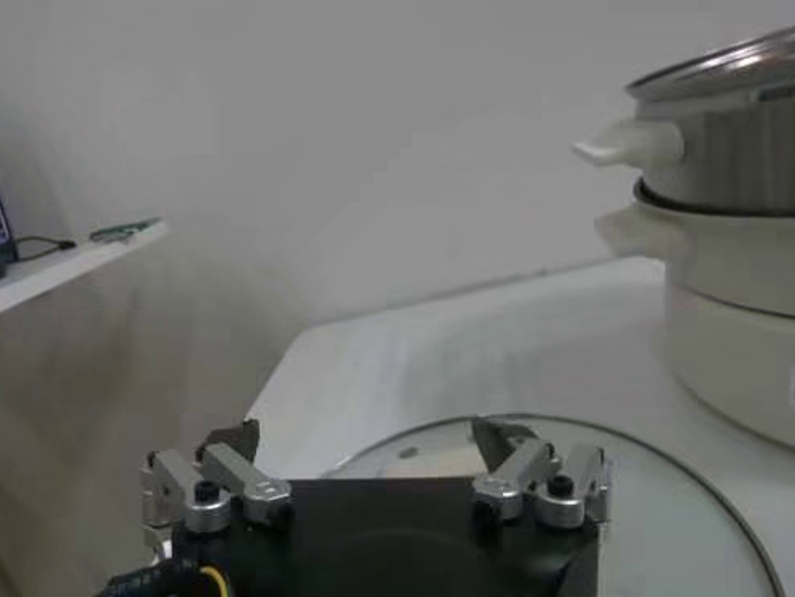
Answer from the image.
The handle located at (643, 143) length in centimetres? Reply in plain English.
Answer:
In real life, the handle located at (643, 143) is about 6.2 centimetres long.
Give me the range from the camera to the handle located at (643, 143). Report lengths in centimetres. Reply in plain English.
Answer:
From the lens, the handle located at (643, 143) is about 30.3 centimetres away.
